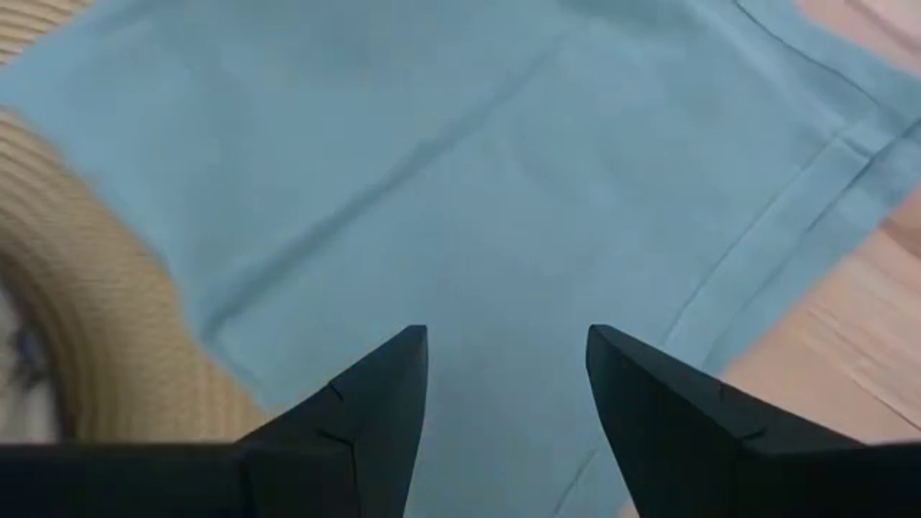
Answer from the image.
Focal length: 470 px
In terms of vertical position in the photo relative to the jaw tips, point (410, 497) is further down.
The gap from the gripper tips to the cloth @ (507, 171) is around 77 mm.
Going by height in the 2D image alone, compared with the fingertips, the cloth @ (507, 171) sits higher.
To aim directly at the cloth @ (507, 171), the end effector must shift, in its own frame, up.
